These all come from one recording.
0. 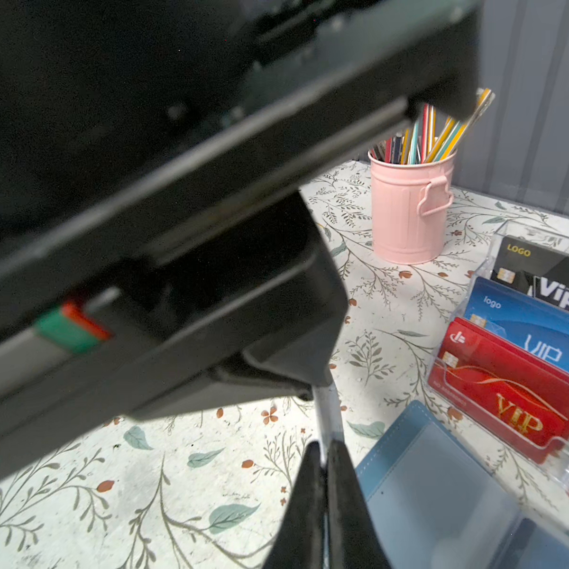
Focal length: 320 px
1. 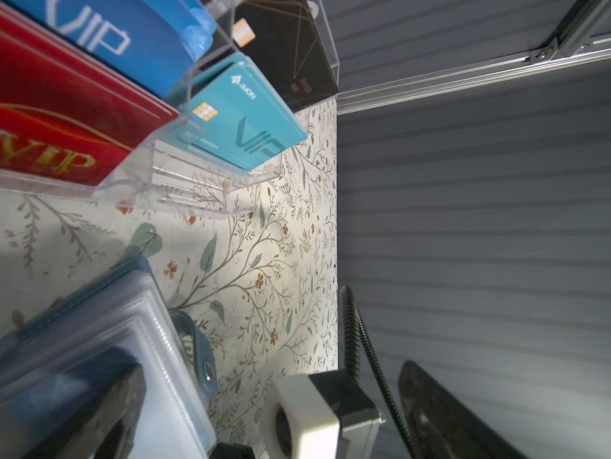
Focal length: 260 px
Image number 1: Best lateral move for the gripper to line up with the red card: left.
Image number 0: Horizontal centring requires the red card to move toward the left.
